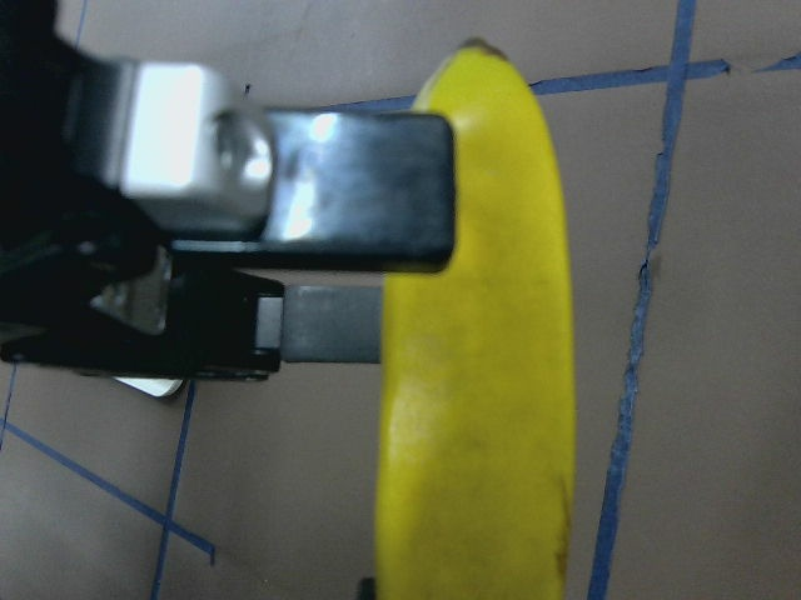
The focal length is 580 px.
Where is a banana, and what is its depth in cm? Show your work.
Position in the image: (473, 506)
Edge pixels: (383, 318), (571, 324)
Apparent size = √((571 - 383)² + (324 - 318)²) = 188 px
True size ≈ 3.9 cm
Distance = focal length · true size / apparent size = 580 · 3.9 / 188 = 12.0 cm
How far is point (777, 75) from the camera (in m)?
0.304
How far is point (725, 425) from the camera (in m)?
0.298
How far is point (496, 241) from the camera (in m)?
0.117
